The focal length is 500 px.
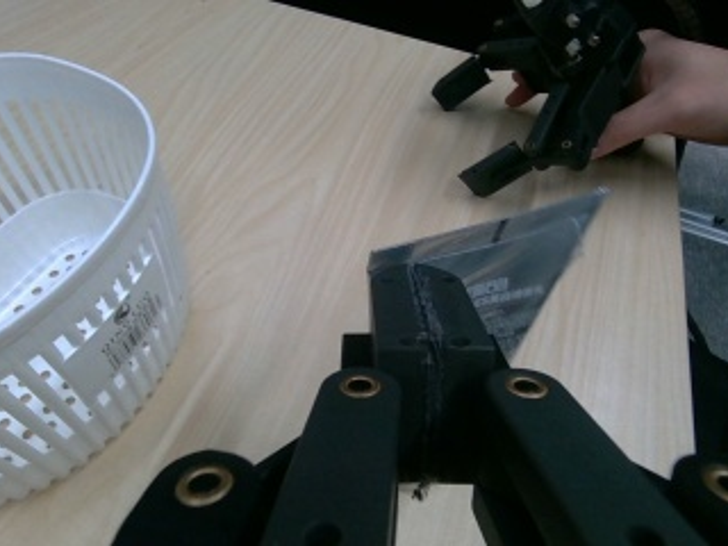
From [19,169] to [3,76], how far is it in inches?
1.77

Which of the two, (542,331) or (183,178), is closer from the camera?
(542,331)

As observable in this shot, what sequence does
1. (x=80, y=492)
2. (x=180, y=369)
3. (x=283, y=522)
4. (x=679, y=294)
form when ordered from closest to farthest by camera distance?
(x=283, y=522) < (x=80, y=492) < (x=180, y=369) < (x=679, y=294)

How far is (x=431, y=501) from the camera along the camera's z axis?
206 millimetres

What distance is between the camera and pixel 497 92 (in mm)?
406

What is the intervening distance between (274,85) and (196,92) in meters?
0.058

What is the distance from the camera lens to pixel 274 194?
1.021 feet

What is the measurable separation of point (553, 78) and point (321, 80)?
0.597 feet

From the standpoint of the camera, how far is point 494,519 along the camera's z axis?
71mm

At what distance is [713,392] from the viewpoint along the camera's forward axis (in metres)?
0.333

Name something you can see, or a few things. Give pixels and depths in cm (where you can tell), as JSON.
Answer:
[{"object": "basket", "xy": [12, 283], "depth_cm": 24.6}, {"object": "packet", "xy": [497, 267]}]

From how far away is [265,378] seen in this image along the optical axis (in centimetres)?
23.4

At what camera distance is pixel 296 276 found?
0.273 meters

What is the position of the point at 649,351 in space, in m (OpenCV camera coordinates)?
(0.152, 0.042, 0.261)

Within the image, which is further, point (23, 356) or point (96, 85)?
point (96, 85)

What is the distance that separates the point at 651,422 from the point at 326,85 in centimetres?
31.9

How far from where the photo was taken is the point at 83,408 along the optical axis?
0.578ft

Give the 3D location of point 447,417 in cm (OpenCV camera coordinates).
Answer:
(1.4, 2.4, 8.2)
